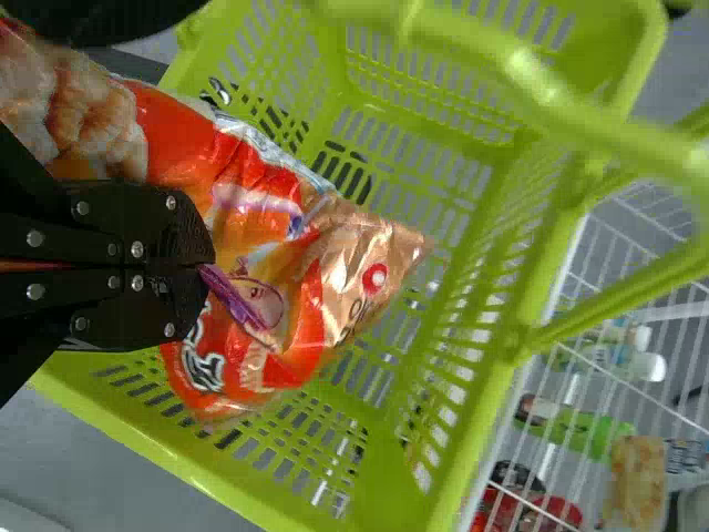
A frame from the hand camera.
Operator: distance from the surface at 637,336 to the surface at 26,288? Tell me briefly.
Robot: They're about 751 mm apart.
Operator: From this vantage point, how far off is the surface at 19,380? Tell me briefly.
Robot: Maybe 102 mm.
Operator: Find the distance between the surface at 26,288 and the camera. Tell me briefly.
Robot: Roughly 93 mm from the viewpoint.
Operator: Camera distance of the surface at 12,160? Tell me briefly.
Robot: It's roughly 93 mm from the lens.
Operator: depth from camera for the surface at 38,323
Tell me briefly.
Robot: It's 107 mm away.
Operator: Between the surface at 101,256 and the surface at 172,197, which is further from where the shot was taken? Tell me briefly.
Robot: That would be the surface at 172,197.
